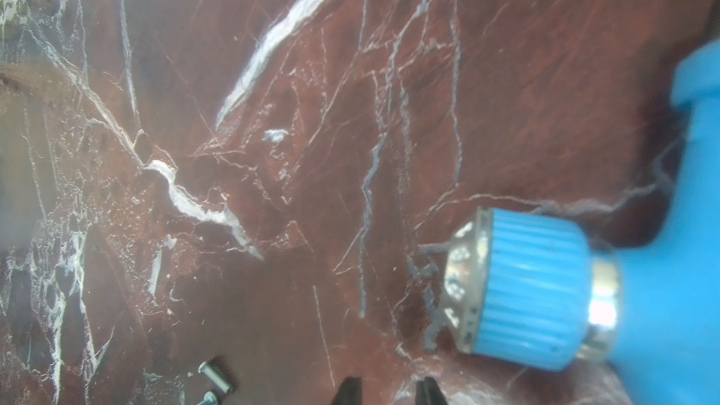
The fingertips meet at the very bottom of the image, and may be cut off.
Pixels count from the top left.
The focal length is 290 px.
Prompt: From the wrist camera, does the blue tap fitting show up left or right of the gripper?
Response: right

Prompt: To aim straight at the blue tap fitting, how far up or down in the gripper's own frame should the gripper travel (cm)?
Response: up: 4.5

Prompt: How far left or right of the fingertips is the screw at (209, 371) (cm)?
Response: left: 10.5

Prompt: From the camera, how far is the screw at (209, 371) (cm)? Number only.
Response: 16.6

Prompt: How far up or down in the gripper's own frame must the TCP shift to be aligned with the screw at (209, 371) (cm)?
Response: down: 5.6

